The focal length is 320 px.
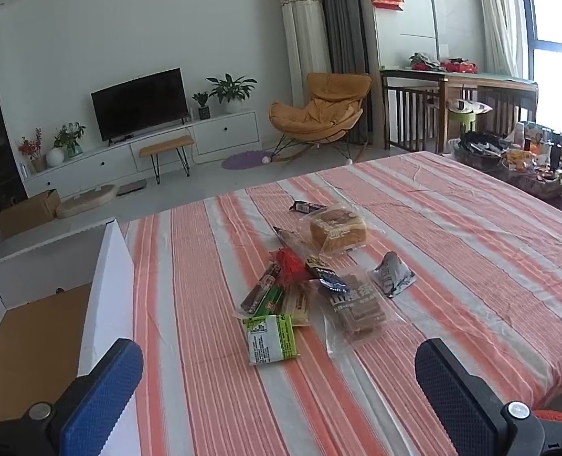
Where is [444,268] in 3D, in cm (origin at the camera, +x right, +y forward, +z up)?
(24.9, 44.6, -5.8)

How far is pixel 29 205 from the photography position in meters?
2.217

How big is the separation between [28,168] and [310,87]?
284.2 centimetres

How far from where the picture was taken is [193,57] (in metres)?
2.685

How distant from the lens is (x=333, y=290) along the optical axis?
40.6 centimetres

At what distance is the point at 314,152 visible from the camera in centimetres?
273.9

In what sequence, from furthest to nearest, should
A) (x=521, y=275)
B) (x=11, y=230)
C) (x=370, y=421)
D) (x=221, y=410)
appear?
(x=11, y=230) > (x=521, y=275) > (x=221, y=410) > (x=370, y=421)

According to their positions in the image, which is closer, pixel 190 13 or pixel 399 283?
pixel 399 283

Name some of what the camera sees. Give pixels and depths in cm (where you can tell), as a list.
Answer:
- snack packets [315,285]
- striped tablecloth [455,254]: 47.0 cm
- white box [110,306]: 34.1 cm

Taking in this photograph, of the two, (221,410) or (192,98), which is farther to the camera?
(192,98)

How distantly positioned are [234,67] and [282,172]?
1.306 meters

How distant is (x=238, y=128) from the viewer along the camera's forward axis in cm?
293.6

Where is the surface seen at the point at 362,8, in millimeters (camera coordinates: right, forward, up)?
(692, 2220, 1871)

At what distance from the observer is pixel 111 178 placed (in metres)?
2.681

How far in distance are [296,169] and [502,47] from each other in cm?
252.5

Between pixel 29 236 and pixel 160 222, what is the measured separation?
7.821ft

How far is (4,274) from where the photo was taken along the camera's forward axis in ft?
1.395

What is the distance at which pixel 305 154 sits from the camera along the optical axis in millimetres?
2705
